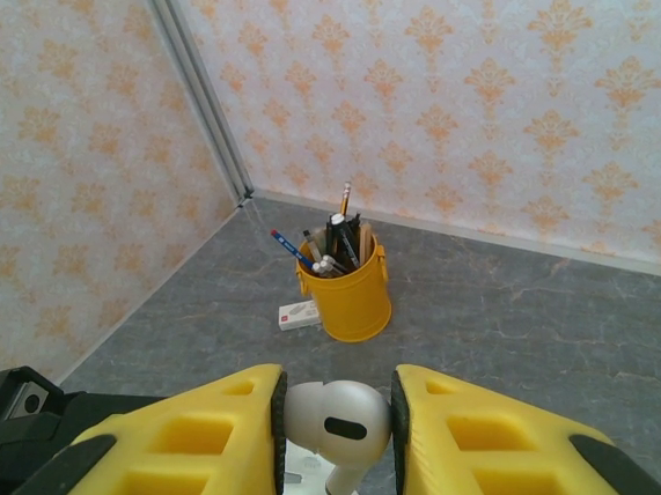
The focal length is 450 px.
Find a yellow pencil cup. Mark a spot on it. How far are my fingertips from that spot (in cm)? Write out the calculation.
Where the fingertips would meet: at (342, 386), depth ≈ 9.3 cm
Yellow pencil cup: at (352, 301), depth ≈ 51.7 cm
Forward = object depth - fingertip depth = 51.7 - 9.3 = 42.4 cm
Right of the fingertips ≈ 1.3 cm
Down from the fingertips ≈ 6.2 cm
Total distance = sqrt(forward^2 + right^2 + down^2) = sqrt(42.4^2 + 1.3^2 + 6.2^2) = 42.9 cm
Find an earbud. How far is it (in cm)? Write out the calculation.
Position in the image: (337, 419)
Edge pixels: (288, 438), (389, 438)
Apparent size = 389 - 288 = 101 px
True size ≈ 1.9 cm
Depth = focal length * true size / apparent size = 450 * 1.9 / 101 = 8.5 cm
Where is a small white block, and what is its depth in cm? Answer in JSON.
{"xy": [298, 315], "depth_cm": 59.4}
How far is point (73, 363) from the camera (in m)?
0.705
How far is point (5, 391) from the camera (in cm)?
15.4
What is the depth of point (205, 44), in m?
0.751
